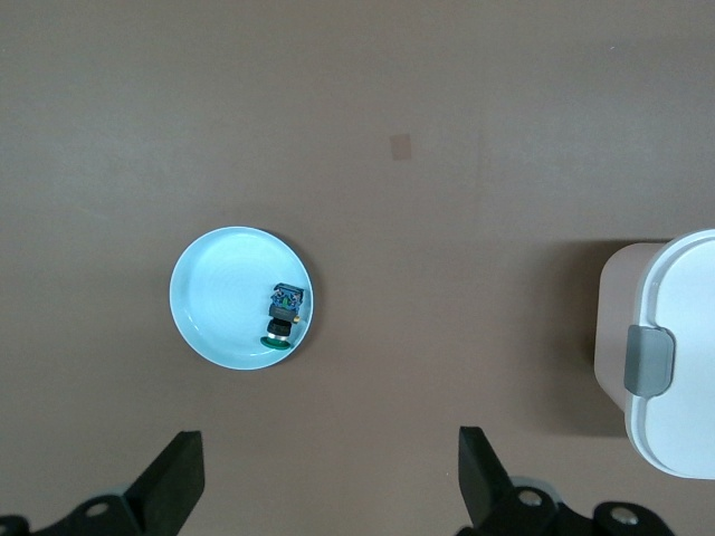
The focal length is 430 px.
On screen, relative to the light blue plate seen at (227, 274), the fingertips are lower.
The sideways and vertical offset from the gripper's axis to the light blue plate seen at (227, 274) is 162 millimeters to the left and 26 millimeters up.
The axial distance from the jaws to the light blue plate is 396 millimeters.
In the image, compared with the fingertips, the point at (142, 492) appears lower.
